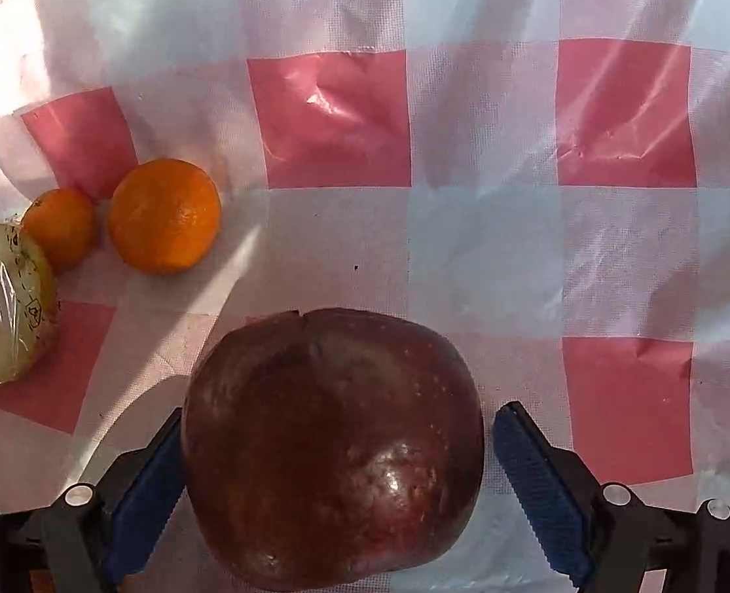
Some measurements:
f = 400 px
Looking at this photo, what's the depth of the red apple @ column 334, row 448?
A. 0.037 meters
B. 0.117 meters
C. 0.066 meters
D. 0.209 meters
C
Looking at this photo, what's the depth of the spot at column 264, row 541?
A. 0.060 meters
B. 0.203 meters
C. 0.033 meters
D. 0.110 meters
A
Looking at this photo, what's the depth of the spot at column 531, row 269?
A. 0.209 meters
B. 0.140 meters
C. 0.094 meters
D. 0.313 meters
B
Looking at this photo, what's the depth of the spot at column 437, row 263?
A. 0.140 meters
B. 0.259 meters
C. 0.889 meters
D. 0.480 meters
A
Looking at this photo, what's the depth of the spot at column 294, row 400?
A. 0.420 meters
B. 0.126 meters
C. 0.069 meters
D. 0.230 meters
C
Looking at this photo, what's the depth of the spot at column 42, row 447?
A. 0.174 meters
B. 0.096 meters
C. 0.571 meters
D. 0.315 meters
B
